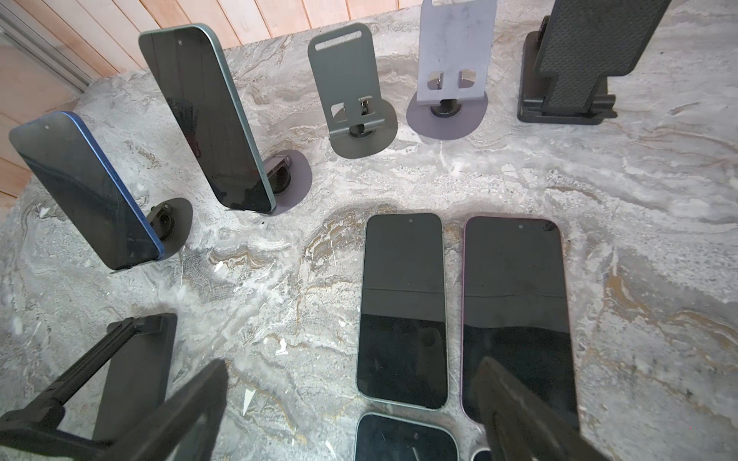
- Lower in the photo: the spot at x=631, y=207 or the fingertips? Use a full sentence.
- In the photo, the fingertips appear lower than the spot at x=631, y=207.
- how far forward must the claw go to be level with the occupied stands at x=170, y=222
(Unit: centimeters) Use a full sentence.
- Looking down the gripper's axis, the fingertips are behind the occupied stands at x=170, y=222 by 23.6 cm.
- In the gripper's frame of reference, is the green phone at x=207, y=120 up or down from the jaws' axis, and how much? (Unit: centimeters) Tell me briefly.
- Move the gripper 6.6 cm up.
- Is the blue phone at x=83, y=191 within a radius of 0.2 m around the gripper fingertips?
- No.
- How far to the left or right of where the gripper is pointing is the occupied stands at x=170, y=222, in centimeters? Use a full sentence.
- Seen from the wrist camera, the occupied stands at x=170, y=222 is offset from the fingertips by 23.9 cm to the left.
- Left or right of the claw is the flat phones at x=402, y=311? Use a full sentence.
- Measured against the claw, the flat phones at x=402, y=311 lies right.
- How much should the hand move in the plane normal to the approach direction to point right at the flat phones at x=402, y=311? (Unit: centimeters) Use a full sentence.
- It's 4.0 cm to the right and 7.1 cm down in the gripper's frame.
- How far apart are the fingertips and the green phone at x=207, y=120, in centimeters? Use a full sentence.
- Measured from the fingertips, the green phone at x=207, y=120 is 22.1 cm away.
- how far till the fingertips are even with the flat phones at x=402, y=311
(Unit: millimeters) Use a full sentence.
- The forward offset of the flat phones at x=402, y=311 from the gripper's fingertips along the tool axis is 106 mm.
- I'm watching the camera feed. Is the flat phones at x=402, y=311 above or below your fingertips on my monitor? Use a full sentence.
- In the image, the flat phones at x=402, y=311 is above the fingertips.
